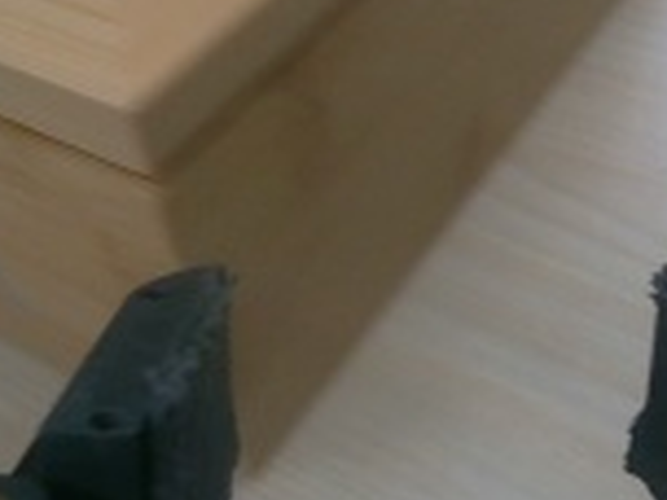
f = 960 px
what is distance of the point at x=326, y=335 to the camera
In cm, please. 18.2
Quick one: the point at x=195, y=247 nearer the lens than the point at x=603, y=344? Write 1 for yes and 0 for no. 1
Give the 3D distance separating the point at x=506, y=234 and the point at x=195, y=247. In cm, please. 9.7
i need the depth for the point at x=506, y=234
In cm, please. 21.3
How far away from the viewer does the point at x=405, y=190 sit in cm? 18.9
How far from the camera would you say the point at x=335, y=54 is in cm? 14.8
